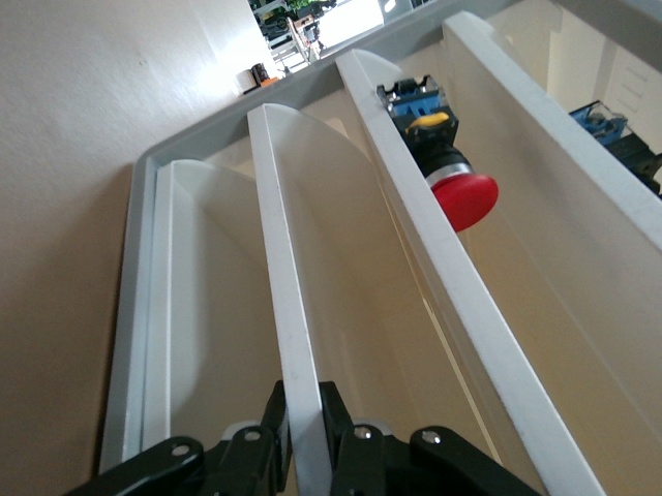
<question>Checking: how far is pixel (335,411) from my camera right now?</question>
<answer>The depth is 5.2 inches.</answer>
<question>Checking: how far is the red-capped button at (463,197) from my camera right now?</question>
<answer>The depth is 6.8 inches.</answer>
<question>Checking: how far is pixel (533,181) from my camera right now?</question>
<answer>The depth is 7.8 inches.</answer>
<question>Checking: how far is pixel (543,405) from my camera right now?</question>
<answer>The depth is 4.5 inches.</answer>
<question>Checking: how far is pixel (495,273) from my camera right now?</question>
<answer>The depth is 13.2 inches.</answer>
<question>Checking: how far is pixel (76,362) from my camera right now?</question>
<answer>The depth is 6.5 inches.</answer>
